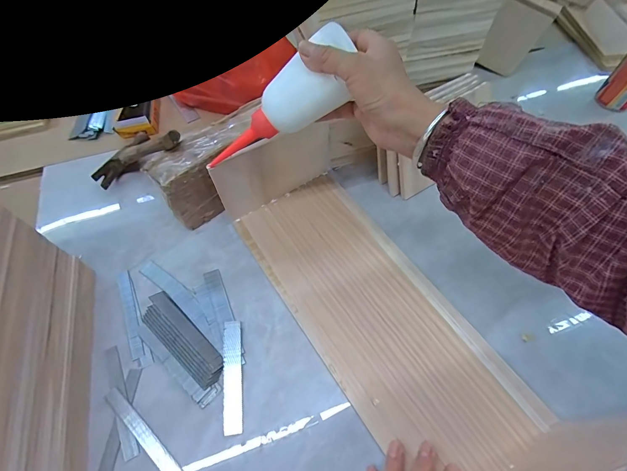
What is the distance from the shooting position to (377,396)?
33.5 cm

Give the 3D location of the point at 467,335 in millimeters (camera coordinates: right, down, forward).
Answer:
(168, 109, 362)

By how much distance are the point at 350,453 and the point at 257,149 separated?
32.4 cm

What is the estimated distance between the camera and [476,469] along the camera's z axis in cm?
30.2

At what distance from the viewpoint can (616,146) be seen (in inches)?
8.04

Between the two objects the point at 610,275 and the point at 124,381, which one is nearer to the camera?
the point at 610,275

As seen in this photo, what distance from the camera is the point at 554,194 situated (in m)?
0.229

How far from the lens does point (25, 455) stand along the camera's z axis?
0.857 feet

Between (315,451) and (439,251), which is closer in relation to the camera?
(315,451)

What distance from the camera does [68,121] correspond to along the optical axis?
560 millimetres

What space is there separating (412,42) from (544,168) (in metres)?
0.242

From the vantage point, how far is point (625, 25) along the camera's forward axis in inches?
25.26

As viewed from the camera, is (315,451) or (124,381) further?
(124,381)

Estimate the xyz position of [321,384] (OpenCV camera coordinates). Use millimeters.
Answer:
(8, 156, 350)

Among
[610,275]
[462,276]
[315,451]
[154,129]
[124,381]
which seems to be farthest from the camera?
[154,129]

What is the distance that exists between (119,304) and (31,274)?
0.325 feet

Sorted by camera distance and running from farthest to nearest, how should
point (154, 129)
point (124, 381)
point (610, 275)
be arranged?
1. point (154, 129)
2. point (124, 381)
3. point (610, 275)

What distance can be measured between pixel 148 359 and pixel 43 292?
12.2 cm

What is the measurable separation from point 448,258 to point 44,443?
1.448 feet

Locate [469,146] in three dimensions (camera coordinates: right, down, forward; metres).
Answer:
(0.111, -0.064, 0.237)

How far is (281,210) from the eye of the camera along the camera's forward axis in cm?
45.5

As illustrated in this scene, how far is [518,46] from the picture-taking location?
54.2 cm

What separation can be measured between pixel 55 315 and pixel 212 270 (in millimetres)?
162
